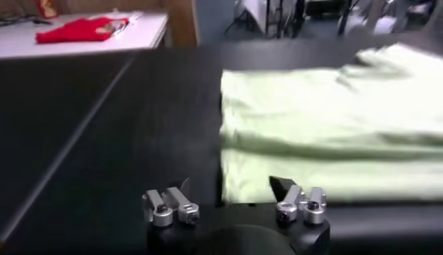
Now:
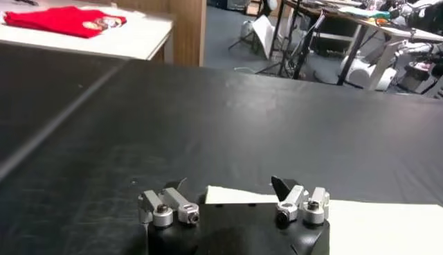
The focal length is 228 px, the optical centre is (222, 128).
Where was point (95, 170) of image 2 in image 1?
[139, 119]
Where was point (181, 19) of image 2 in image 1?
[174, 10]
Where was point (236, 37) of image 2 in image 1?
[230, 18]
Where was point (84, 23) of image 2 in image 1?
[96, 30]
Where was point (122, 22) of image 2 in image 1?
[126, 22]
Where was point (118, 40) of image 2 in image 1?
[127, 38]
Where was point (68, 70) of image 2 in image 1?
[97, 66]
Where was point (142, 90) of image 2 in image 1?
[156, 69]
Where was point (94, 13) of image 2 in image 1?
[102, 20]
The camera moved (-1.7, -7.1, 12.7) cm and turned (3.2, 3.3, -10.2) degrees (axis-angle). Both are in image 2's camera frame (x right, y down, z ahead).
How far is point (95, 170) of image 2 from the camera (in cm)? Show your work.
In image 1: (139, 119)
Lens distortion: small
Without the rotation = (139, 119) rotated by (-3.2, -3.3, 10.2) degrees = (126, 116)
Shift in y = 116 - 170 = -54 px
Pixels from centre = 116 - 128 = -12 px
Depth = (focal length · move down - pixels from centre · move ahead) / shift = (228 · (-7.1) - (-12) · 12.7) / (-54) = (-1618.8 - (-152.4)) / (-54) = -1466.4 / (-54) = 27.2 cm
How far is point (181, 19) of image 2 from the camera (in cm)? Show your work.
In image 1: (174, 10)
Lens distortion: small
Without the rotation = (174, 10) rotated by (-3.2, -3.3, 10.2) degrees = (182, 17)
Shift in y = 17 - 19 = -2 px, too small to triangulate
Depth ≈ 103.8 cm
